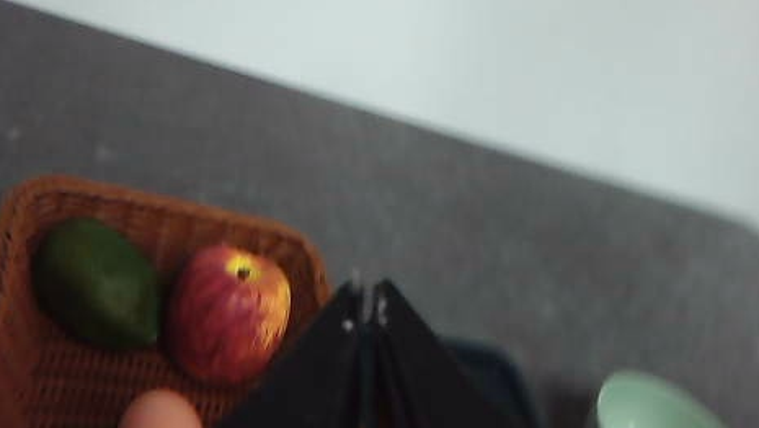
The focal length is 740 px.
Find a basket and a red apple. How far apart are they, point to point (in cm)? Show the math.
Basket: at (38, 401), depth: about 38.4 cm
Red apple: at (230, 298), depth: about 40.8 cm
Offset across the image: about 10.5 cm
Depth offset = 40.8 - 38.4 = 2.4 cm
Total distance = sqrt(offset across the image^2 + depth offset^2) = sqrt(10.5^2 + 2.4^2) = 10.8 cm
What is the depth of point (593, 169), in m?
1.00
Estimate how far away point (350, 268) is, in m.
0.61
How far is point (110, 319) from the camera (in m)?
0.40
